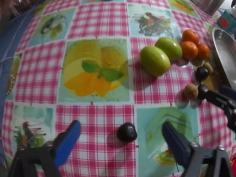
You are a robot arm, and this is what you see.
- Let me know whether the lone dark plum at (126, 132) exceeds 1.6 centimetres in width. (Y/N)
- Y
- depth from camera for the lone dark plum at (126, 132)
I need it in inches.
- I'd say 5.2 inches.
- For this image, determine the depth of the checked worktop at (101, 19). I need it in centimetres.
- 19.5 centimetres from the camera.
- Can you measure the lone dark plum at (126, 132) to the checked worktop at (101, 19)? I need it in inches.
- roughly 8.8 inches
